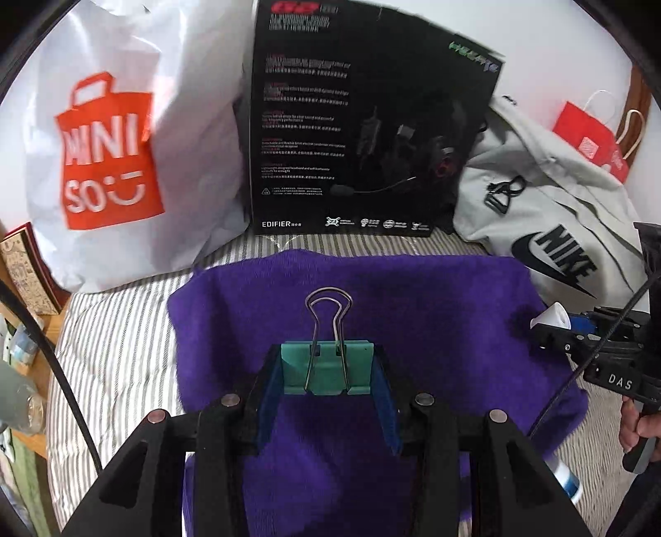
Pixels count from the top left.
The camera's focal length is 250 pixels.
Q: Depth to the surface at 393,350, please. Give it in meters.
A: ~0.191 m
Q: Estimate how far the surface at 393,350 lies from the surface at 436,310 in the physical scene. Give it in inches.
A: ~2.5 in
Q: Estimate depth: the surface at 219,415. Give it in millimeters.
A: ~64 mm
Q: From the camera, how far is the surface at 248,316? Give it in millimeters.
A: ~181 mm
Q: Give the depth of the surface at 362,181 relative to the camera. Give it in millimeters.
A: ~218 mm
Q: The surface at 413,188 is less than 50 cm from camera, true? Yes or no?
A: Yes
